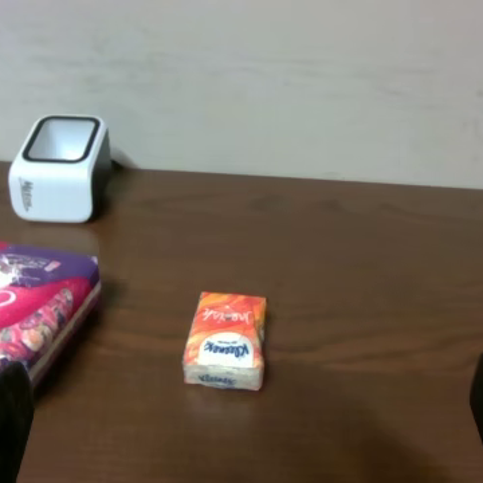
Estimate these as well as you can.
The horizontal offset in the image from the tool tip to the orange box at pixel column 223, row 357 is 0.015 metres left.
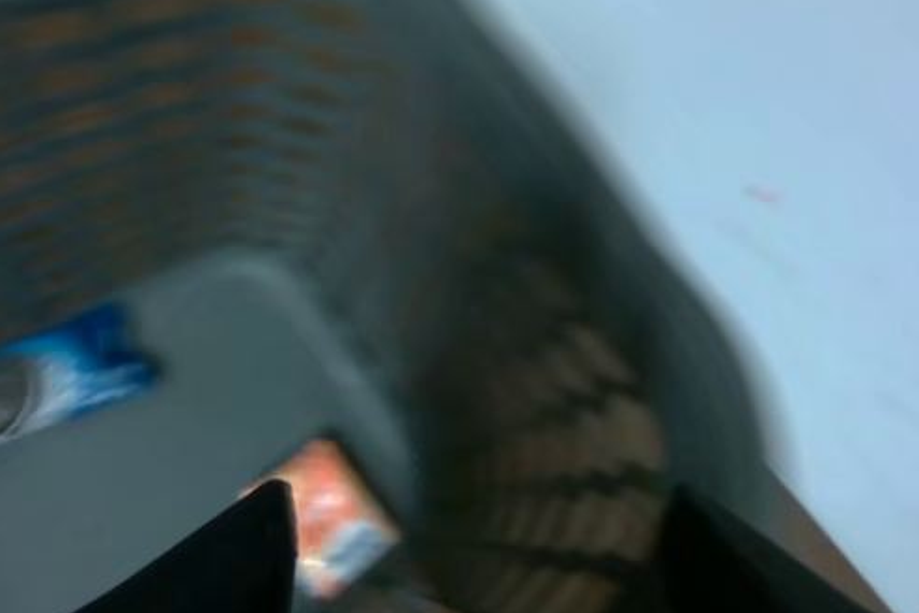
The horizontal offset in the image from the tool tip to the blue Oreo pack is 0.222 metres left.
